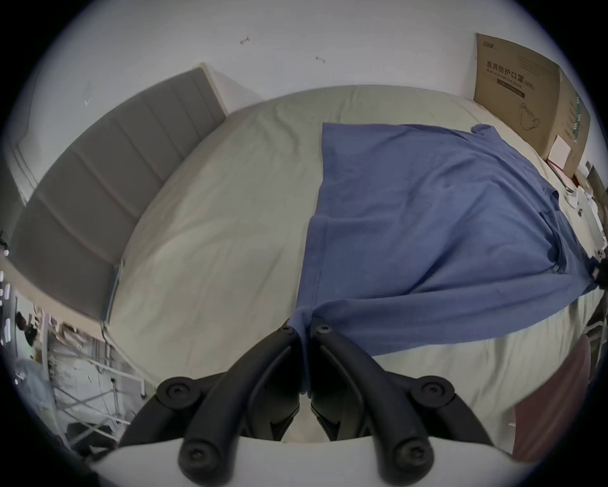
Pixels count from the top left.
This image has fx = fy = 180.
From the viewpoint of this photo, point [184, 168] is 477 millimeters away.
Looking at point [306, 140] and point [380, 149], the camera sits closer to point [380, 149].
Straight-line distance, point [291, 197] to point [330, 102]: 494 millimeters.
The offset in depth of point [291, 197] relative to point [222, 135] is -295 millimeters.
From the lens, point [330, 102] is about 493 millimeters away.
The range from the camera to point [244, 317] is 176 millimeters.
